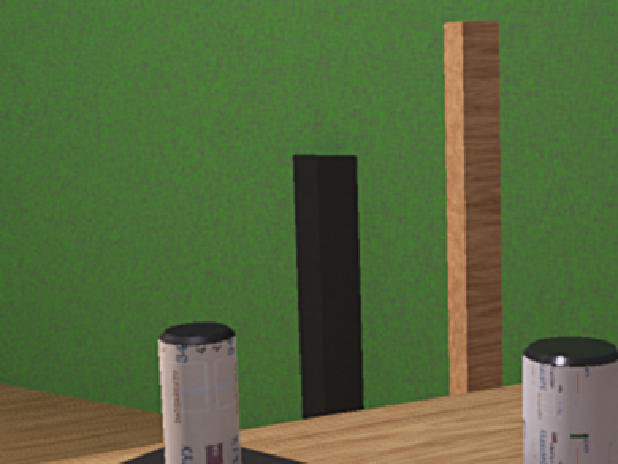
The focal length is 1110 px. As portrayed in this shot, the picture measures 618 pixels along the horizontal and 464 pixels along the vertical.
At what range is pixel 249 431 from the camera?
97.7cm

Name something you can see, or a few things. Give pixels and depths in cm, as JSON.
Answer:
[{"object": "can", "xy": [202, 422], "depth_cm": 76.4}]

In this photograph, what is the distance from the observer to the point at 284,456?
35.78 inches

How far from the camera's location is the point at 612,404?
71.9cm

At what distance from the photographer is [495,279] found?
1.888 meters

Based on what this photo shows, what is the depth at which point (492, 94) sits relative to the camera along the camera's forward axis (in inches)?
72.53

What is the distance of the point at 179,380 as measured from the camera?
0.762 m
